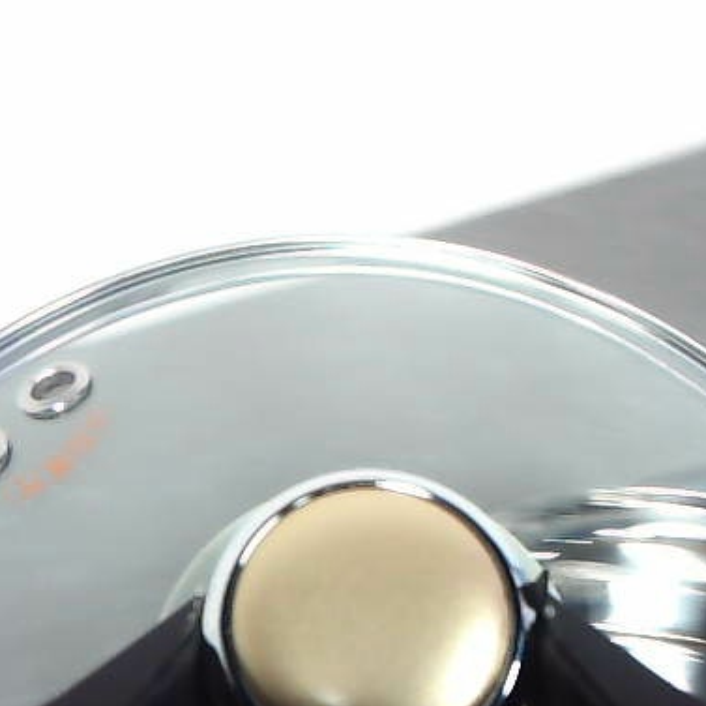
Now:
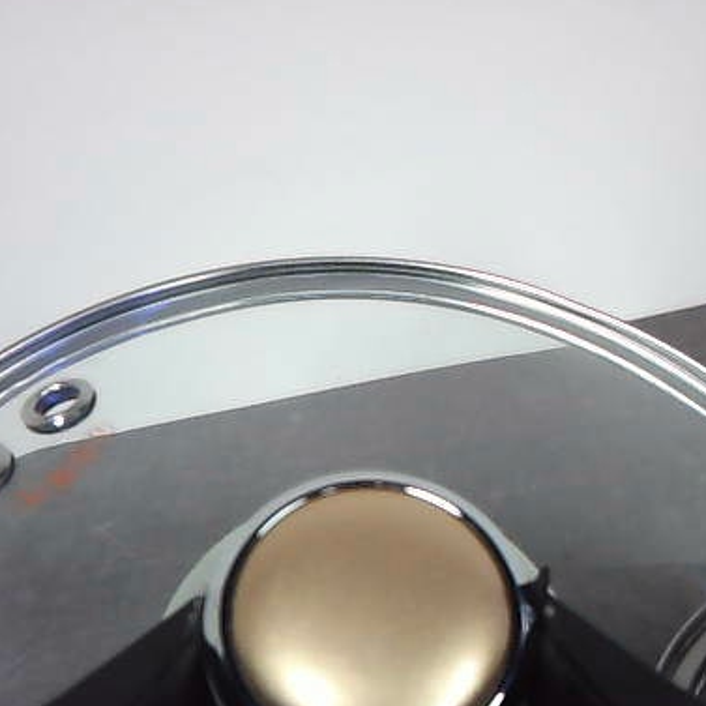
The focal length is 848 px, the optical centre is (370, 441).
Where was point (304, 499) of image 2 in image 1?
moved
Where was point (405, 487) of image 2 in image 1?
moved
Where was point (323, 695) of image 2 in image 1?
moved
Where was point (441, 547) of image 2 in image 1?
moved
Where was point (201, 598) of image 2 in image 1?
on the gripper
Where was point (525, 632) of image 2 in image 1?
on the gripper
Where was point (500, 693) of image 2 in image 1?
moved
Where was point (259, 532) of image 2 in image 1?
moved
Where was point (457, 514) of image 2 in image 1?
moved
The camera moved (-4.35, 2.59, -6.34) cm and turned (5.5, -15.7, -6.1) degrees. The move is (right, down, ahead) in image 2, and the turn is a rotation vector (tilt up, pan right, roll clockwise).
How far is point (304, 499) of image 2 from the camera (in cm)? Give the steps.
Same point in image 1: it moved, so can't triangulate
Depth: about 11.9 cm
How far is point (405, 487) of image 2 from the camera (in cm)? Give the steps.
Same point in image 1: it moved, so can't triangulate
Depth: about 12.2 cm
